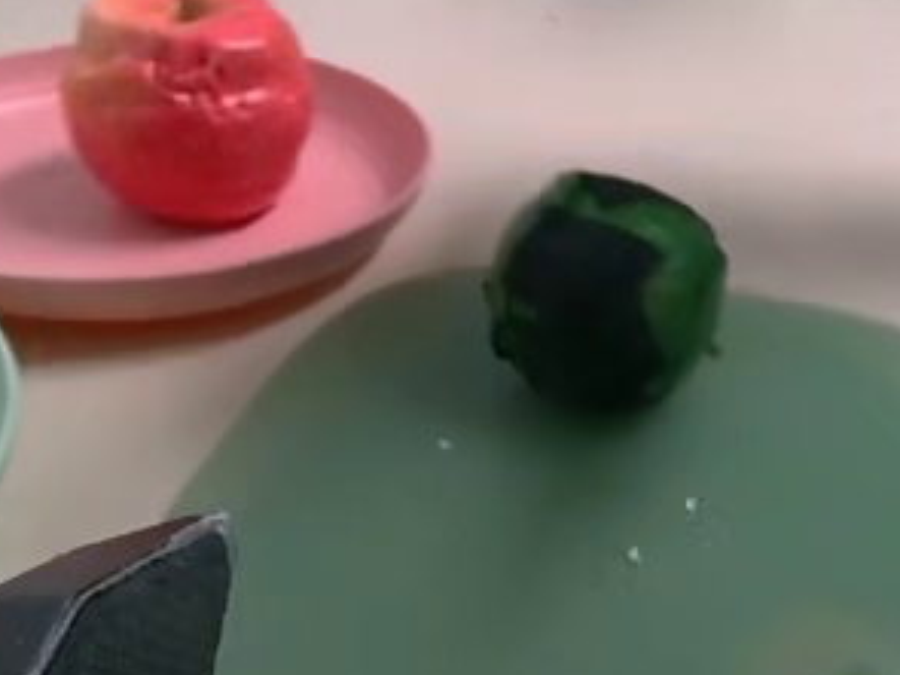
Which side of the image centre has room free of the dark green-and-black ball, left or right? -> Left
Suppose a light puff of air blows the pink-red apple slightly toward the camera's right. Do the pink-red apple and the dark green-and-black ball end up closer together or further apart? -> Closer together
